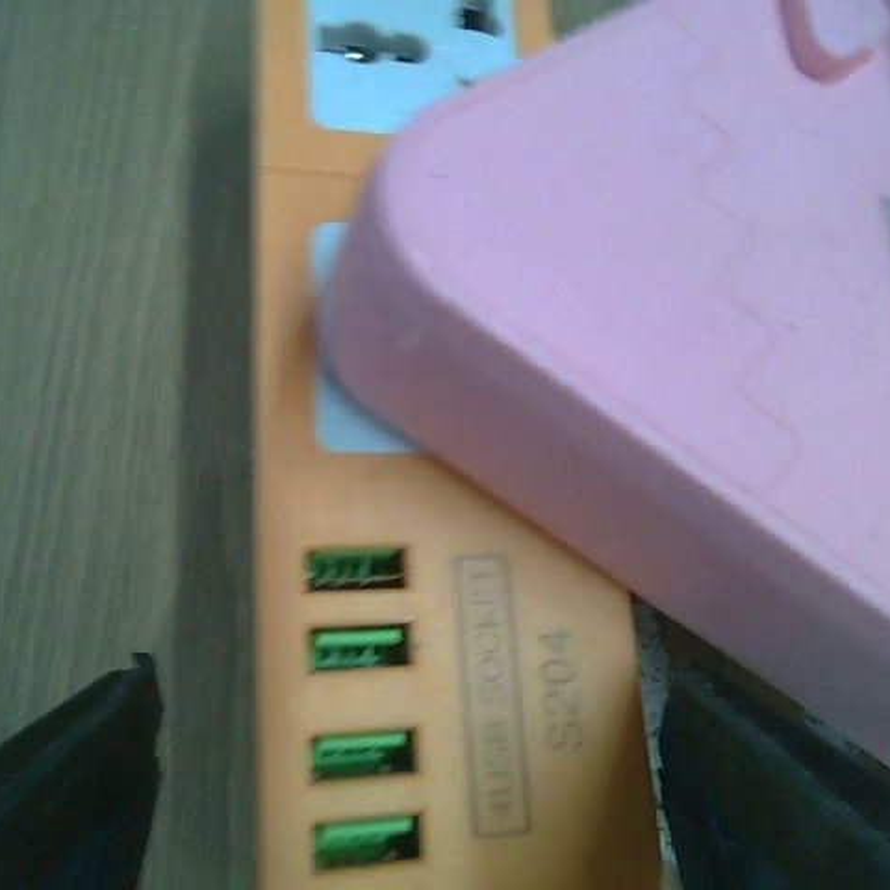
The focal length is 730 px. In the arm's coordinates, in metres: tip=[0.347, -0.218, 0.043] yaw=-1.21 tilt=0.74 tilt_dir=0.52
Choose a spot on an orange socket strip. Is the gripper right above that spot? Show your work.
Orange socket strip: pixel (518, 788)
Spot straight below the gripper: (407, 713)
Error right in the picture ≈ 0.014 m
Error up in the picture ≈ -0.008 m
Picture right, in the arm's axes = (cos(yaw), sin(yaw)) = (cos(-1.21), sin(-1.21)) = (0.353, -0.936)
Picture up, in the arm's axes = (-sin(yaw), cos(yaw)) = (0.936, 0.353)
Move = error right × picture right + error up × picture up = 0.014 × (0.353, -0.936) + (-0.008) × (0.936, 0.353) = (-0.003, -0.016) m
Goal = tip + move = (0.347, -0.218) + (-0.003, -0.016) = (0.344, -0.234) m
Length of the move = √((-0.003)² + (-0.016)²) = 0.016 m
Lined up (within 0.02 m)? 0.016 < 0.02, so yes
